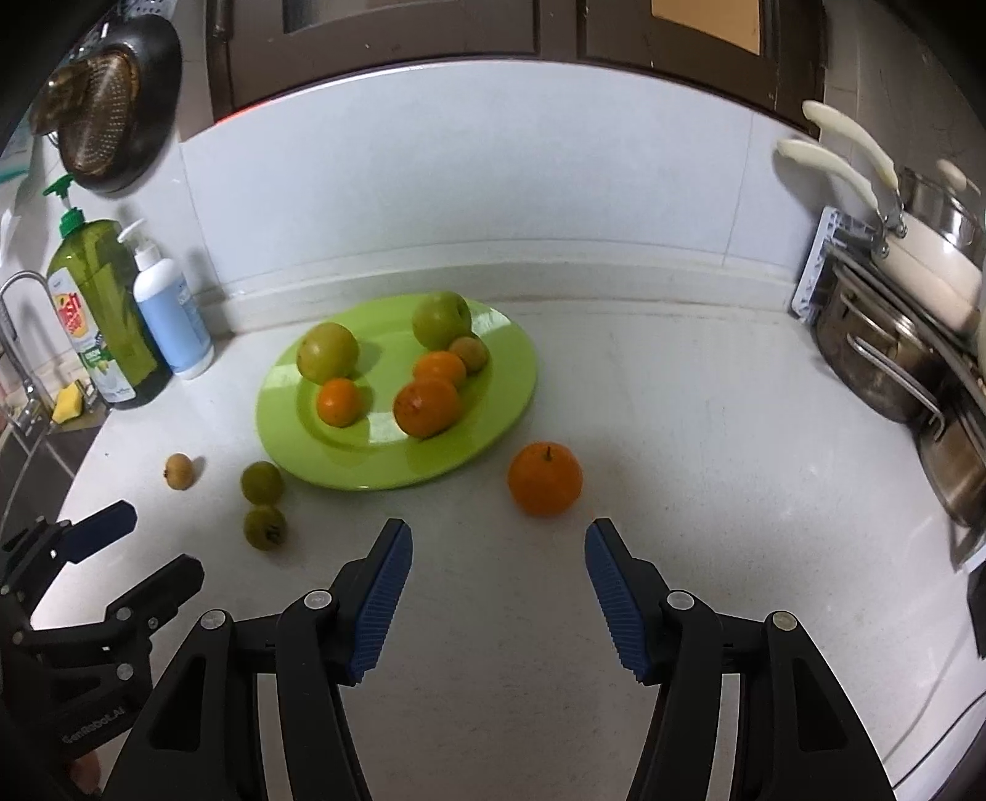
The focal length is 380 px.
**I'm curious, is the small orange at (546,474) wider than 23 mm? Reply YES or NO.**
YES

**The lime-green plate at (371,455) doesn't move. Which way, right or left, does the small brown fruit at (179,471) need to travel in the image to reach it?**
right

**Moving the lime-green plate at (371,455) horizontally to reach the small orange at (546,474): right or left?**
right

